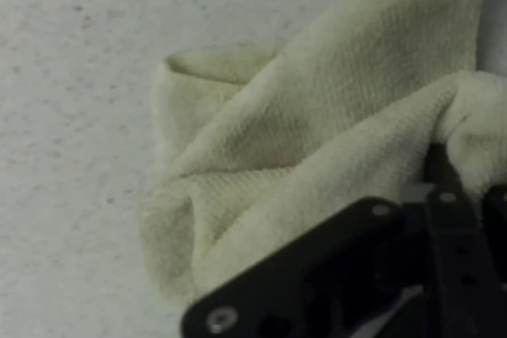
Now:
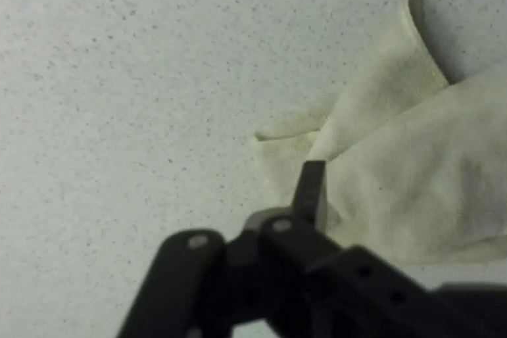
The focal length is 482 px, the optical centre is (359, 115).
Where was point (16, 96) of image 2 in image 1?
out of view
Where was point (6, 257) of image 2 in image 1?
out of view
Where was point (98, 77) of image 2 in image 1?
out of view
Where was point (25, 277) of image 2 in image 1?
out of view
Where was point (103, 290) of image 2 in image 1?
out of view
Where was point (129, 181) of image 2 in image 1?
out of view
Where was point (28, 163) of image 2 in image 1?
out of view
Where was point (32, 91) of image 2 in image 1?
out of view
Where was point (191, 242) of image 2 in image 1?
on the gripper
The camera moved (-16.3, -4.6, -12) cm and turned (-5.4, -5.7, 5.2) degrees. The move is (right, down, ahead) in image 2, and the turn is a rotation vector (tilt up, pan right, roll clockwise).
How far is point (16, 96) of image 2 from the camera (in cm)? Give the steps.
In image 1: out of view, so can't triangulate
Depth ≈ 28.6 cm
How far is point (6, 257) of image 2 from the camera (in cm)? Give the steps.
In image 1: out of view, so can't triangulate
Depth ≈ 33.6 cm
